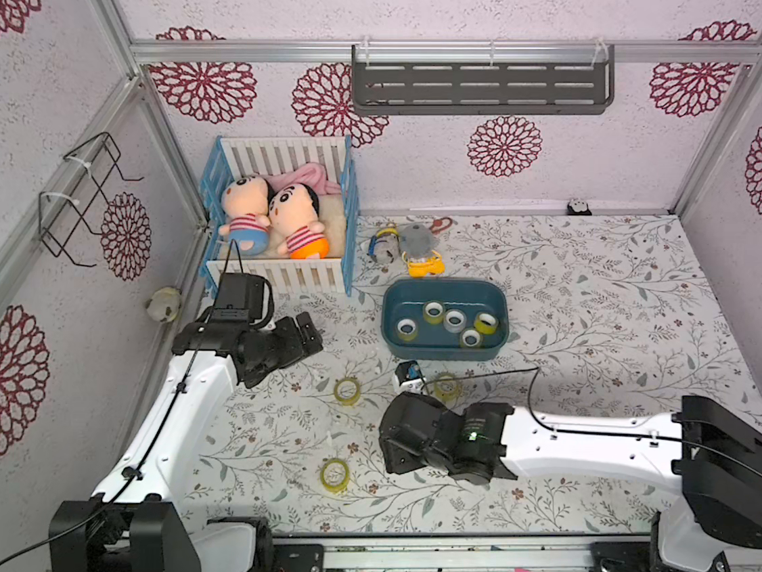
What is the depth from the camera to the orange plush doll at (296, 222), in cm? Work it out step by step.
Actual size ≈ 15.7 cm
Edges: (286, 184), (305, 259)
Apparent size = √((305 − 286)² + (259 − 184)²) = 77 px
Focal length ≈ 500 px
Depth = focal length × actual size / apparent size = 500 × 15.7 / 77 = 101.9 cm
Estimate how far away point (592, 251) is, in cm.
116.8
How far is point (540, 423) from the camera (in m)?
0.536
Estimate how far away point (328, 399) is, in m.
0.937
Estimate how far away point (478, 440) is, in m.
0.566
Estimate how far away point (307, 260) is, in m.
1.030
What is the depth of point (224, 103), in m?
1.049
